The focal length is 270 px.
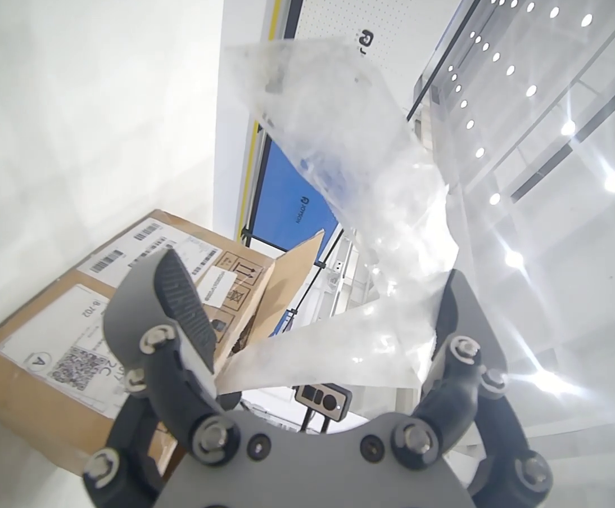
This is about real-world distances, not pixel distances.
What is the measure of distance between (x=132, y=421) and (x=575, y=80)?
6.04 meters

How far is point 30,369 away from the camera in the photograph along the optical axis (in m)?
0.18

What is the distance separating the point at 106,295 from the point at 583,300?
5127 mm

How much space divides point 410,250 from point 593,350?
4.96 metres

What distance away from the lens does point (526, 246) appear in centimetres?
442.0

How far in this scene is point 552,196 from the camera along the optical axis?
4.04m

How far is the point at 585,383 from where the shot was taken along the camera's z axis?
3150 millimetres

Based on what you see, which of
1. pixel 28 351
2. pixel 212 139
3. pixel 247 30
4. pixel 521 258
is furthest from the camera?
pixel 521 258

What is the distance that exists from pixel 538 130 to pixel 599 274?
263.1 centimetres

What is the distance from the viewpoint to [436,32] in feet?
5.37

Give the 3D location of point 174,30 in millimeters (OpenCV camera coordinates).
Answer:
(-119, -198, 233)

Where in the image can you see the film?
(341, 185)

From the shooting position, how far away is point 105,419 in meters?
0.17

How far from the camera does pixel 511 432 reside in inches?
2.57

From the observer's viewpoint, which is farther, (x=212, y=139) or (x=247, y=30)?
(x=247, y=30)

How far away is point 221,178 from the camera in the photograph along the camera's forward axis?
219.8 centimetres

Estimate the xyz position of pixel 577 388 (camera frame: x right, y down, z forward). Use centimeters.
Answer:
(366.7, 183.3, 323.9)

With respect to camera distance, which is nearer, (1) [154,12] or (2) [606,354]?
(1) [154,12]
